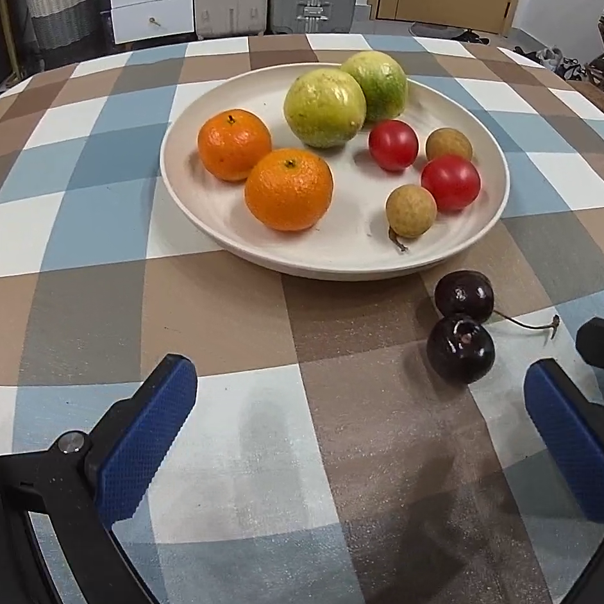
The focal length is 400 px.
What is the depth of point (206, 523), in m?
0.115
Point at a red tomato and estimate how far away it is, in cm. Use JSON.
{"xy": [451, 179], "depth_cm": 22.5}
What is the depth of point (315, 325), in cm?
18.4
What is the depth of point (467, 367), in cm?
15.5
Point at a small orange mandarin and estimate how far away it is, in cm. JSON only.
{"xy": [233, 138], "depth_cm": 21.4}
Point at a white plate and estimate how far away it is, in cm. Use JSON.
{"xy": [347, 245], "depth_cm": 21.5}
